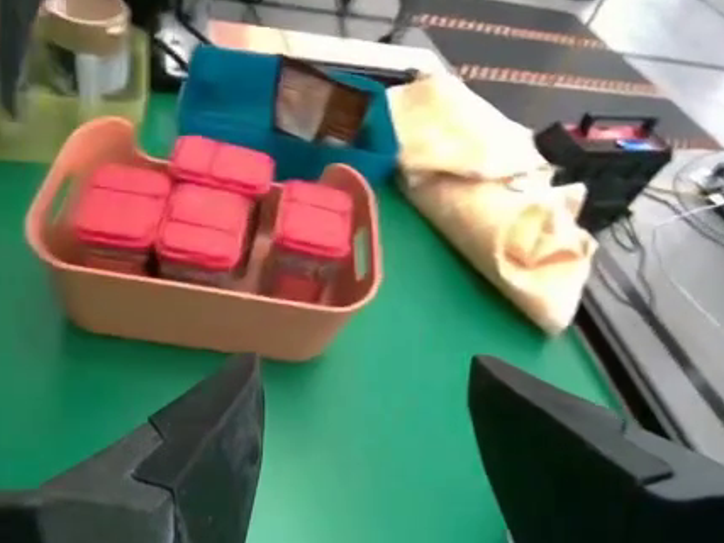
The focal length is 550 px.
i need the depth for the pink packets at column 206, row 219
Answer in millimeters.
319 mm
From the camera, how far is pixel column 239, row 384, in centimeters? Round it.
9 cm
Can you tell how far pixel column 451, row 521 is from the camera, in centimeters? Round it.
33 cm
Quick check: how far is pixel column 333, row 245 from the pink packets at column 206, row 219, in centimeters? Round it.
8 cm
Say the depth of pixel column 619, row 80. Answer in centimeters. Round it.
342 cm
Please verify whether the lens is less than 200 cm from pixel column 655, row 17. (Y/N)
N
